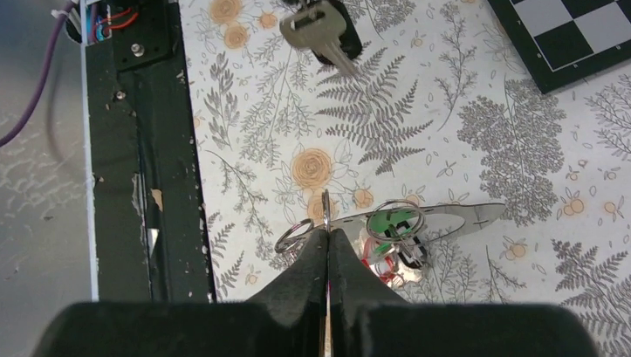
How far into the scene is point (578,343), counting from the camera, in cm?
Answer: 3.0 cm
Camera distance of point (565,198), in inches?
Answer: 11.9 in
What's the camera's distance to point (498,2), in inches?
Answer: 13.2 in
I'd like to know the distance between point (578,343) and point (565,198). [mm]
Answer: 328 mm
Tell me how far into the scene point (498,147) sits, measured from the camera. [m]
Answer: 0.324 m
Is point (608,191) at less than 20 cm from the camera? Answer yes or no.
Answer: no
